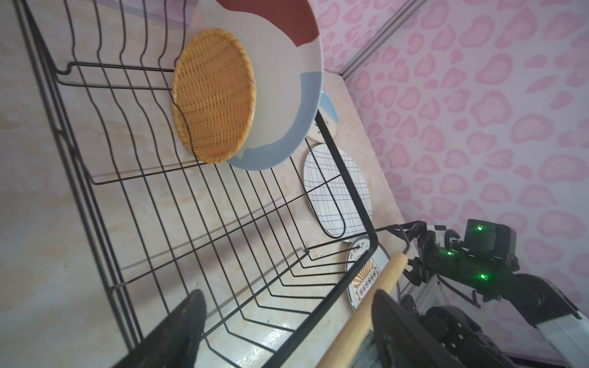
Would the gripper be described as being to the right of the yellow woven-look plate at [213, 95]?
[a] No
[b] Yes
b
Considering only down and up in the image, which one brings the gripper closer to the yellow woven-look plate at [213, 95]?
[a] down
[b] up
b
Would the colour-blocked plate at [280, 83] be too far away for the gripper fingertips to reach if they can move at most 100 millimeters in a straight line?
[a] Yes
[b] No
a
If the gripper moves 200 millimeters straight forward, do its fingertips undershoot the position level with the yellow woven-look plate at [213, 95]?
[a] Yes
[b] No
a
